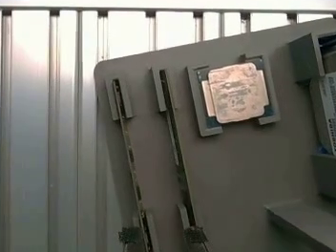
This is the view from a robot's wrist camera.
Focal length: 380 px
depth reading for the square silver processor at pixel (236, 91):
29.7 cm
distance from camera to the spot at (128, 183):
30.6 cm
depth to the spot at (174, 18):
31.3 cm
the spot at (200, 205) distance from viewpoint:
30.8 cm
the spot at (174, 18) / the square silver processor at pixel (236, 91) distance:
8.1 cm
